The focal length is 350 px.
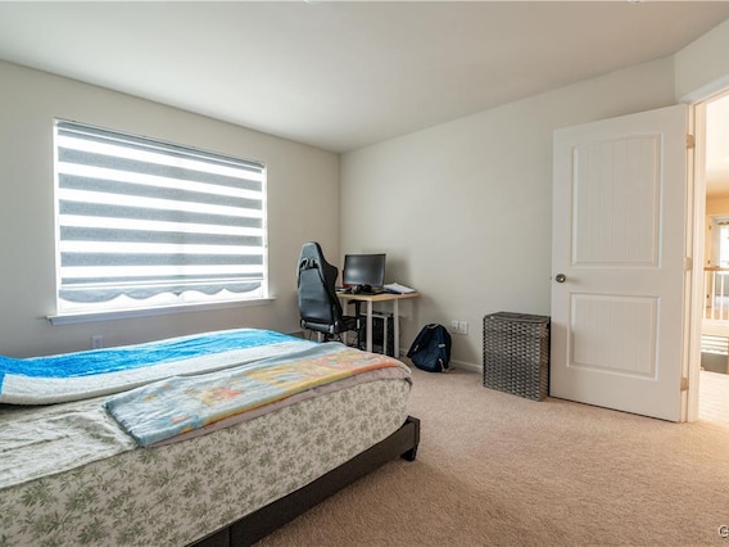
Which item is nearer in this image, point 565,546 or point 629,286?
point 565,546

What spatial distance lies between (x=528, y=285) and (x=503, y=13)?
1.97 m

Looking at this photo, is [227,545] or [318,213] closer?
[227,545]

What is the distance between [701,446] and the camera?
2.04 metres

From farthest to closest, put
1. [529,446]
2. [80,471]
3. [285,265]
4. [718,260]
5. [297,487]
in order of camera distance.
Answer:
[718,260] > [285,265] > [529,446] > [297,487] > [80,471]

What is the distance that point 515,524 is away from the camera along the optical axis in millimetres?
1409

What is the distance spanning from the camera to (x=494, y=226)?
127 inches

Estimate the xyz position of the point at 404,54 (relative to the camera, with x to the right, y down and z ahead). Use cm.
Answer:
(26, -143, 233)

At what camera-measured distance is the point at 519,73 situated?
2.62 m

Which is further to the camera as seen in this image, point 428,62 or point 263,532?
point 428,62

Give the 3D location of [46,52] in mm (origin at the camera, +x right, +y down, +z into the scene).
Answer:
(-2033, -1415, 2199)

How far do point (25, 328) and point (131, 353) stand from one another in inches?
48.4

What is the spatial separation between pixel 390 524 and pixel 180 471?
839 mm

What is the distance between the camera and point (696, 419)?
237 cm

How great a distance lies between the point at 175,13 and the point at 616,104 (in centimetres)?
294

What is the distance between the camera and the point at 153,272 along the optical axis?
118 inches

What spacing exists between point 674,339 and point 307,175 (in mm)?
3566

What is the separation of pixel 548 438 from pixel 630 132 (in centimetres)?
205

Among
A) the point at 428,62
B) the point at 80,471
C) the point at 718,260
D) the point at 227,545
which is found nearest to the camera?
the point at 80,471

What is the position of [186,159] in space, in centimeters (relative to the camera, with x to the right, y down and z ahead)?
(-163, -104, 319)

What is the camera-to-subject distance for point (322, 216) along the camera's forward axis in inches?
170

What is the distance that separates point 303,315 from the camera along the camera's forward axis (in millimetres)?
3167

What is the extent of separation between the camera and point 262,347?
6.56 feet
